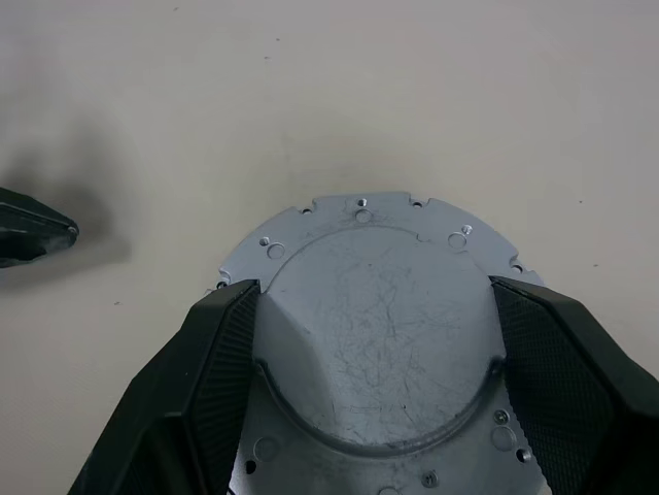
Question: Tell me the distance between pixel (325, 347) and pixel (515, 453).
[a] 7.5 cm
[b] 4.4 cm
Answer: b

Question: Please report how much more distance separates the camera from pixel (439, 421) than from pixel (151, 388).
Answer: 2.3 cm.

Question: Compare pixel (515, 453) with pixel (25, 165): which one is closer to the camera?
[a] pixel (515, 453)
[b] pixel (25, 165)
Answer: a

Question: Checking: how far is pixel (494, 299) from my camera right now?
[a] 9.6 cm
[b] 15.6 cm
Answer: a

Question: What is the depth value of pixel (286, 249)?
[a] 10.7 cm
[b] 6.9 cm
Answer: a

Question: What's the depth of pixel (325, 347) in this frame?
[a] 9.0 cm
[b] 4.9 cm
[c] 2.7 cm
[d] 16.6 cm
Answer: a

